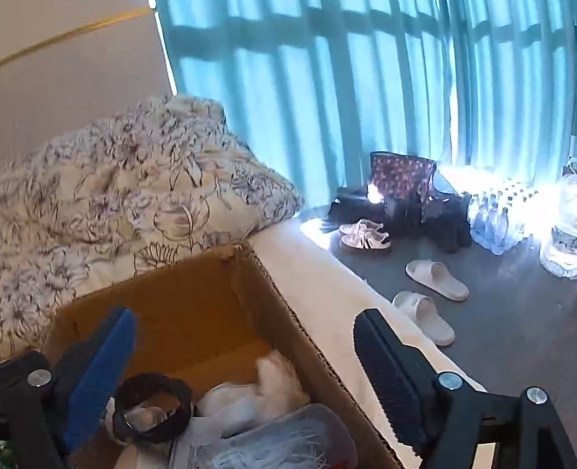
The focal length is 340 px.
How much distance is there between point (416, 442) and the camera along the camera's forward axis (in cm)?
7.0

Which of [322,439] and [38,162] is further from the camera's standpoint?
[38,162]

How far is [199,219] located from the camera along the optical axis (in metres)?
0.502

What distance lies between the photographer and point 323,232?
1.688 metres

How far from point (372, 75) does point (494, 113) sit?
798mm

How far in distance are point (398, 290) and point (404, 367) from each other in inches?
50.36

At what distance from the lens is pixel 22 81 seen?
81.7cm

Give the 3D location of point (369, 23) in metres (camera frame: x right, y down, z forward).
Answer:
(0.439, -1.042, 1.426)

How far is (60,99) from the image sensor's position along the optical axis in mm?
919

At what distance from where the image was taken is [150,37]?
3.237 ft

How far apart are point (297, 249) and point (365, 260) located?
0.966 metres

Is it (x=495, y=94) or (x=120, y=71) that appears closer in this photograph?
(x=120, y=71)

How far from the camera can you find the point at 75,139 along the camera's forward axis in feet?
2.285

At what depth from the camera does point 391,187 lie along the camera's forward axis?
1772 mm

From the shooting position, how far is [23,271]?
0.499 meters

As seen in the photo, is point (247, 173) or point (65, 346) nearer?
point (65, 346)

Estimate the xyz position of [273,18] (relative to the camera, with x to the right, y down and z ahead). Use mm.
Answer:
(-39, -893, 1200)

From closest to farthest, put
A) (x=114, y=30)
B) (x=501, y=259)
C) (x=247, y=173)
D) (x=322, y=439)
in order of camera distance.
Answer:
(x=322, y=439), (x=247, y=173), (x=114, y=30), (x=501, y=259)

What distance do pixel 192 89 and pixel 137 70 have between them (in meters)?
0.255

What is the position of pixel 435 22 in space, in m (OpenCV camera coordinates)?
(0.900, -1.198, 1.539)

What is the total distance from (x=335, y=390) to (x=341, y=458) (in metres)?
0.049

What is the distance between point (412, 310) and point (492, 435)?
1169 millimetres

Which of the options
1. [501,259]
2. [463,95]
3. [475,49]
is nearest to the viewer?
[501,259]
